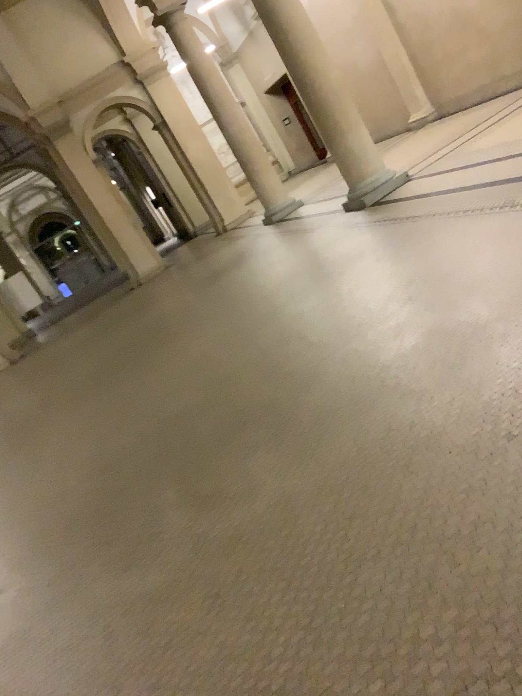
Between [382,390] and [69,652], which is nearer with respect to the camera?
[69,652]

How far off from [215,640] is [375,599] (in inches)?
23.7

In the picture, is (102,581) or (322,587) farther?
(102,581)

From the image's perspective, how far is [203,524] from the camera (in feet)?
9.79

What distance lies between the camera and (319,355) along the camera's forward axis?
4.21m

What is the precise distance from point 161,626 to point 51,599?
953 mm

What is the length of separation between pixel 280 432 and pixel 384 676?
1810 mm

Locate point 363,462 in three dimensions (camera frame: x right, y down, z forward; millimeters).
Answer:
(441, 488, 2716)

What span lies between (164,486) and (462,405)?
180cm

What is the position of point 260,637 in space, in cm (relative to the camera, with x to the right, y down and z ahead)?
(0, 95, 208)

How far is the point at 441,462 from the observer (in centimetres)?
241

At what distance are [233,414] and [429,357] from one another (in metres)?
1.39

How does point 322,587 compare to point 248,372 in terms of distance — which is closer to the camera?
point 322,587

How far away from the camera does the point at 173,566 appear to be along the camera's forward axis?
110 inches

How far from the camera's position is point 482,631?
5.46 feet

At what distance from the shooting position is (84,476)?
4.65m

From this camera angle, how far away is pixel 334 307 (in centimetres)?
490

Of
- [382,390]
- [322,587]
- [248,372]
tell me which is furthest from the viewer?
[248,372]

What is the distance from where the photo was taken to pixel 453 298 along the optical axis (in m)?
3.83

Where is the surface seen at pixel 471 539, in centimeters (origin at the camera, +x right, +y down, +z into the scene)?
(65, 59, 197)

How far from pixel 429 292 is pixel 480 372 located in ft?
4.61

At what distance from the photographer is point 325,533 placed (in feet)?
7.89

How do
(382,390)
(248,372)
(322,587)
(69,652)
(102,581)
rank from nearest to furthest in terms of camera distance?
(322,587) < (69,652) < (102,581) < (382,390) < (248,372)
